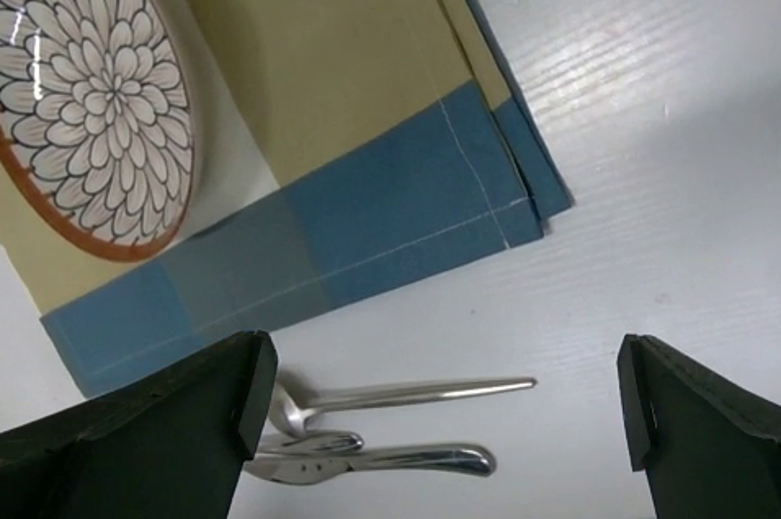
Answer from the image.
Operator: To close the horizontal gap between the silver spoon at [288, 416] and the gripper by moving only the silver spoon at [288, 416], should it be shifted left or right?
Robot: Right.
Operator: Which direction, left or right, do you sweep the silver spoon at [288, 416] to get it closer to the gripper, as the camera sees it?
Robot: Right.
